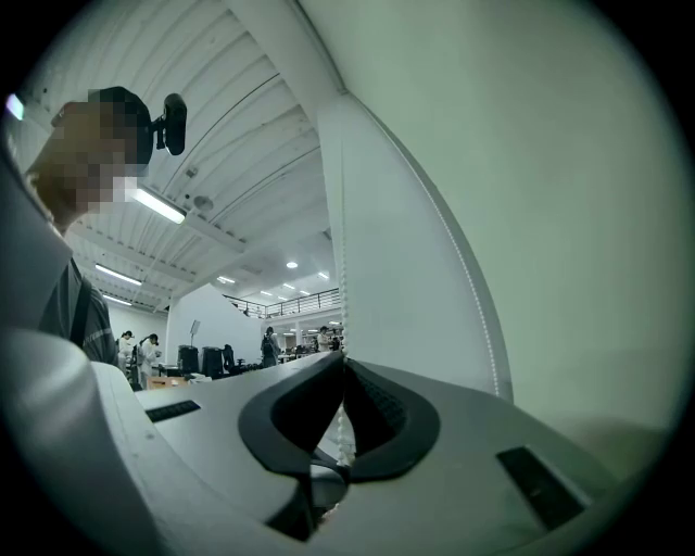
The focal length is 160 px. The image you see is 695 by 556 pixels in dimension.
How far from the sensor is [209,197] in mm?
1350

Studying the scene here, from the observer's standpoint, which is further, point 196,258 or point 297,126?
point 196,258

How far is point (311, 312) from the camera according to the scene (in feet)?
14.186

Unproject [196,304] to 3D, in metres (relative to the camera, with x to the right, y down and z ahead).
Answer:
(-3.811, 0.732, 3.327)

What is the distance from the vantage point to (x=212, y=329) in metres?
3.575

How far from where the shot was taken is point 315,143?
1.157m

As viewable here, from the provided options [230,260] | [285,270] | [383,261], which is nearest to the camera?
[383,261]

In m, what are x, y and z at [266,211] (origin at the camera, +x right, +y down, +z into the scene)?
(-0.912, -0.760, 1.741)

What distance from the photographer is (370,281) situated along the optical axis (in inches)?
10.12

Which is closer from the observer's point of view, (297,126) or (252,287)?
(297,126)

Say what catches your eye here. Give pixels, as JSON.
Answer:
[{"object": "chain", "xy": [344, 261]}]

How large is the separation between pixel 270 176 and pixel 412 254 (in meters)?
1.662

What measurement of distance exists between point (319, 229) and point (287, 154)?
851mm

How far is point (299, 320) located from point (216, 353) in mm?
2427

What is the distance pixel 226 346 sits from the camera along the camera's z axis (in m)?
3.675

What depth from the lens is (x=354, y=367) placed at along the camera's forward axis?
0.301 feet

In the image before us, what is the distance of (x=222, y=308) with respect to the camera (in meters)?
3.951

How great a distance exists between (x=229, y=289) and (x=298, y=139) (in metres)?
4.400
